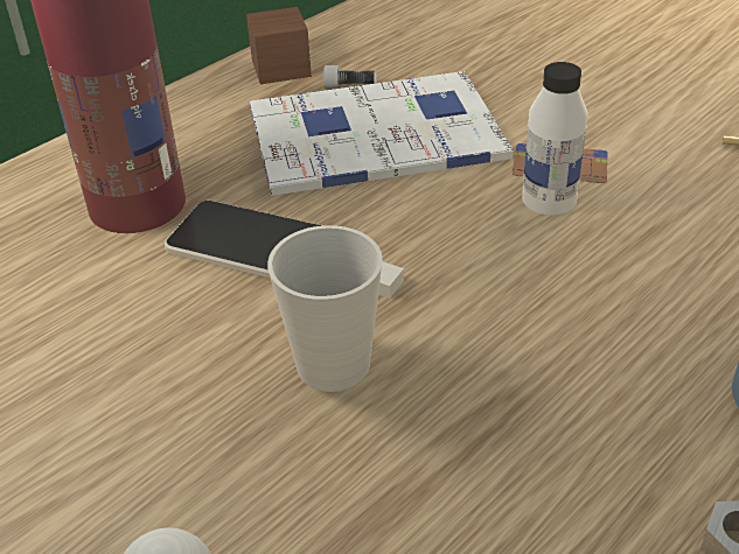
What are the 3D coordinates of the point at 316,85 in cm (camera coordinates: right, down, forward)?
(-5.6, -20.6, 103.2)

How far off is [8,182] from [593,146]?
55.9cm

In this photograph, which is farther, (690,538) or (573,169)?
(573,169)

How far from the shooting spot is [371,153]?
0.911 m

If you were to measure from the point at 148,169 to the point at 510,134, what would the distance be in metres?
0.355

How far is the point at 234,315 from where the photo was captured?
76.1cm

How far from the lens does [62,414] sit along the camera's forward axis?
0.688 meters

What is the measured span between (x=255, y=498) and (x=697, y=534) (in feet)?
0.910

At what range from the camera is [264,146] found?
3.039 ft

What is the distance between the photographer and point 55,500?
24.89 inches

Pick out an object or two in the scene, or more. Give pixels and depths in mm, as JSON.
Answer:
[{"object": "cup", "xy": [330, 321], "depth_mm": 639}, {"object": "bolt", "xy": [346, 77], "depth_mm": 1013}, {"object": "bottle", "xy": [555, 141], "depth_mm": 797}, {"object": "book", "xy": [375, 132], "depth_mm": 939}]

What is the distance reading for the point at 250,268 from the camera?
79.4 centimetres

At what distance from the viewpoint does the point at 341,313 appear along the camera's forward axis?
0.635 m

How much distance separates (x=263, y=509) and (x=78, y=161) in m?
0.358

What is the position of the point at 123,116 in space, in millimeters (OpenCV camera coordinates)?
(-198, -129, 772)

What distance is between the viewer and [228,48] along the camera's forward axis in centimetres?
279.1
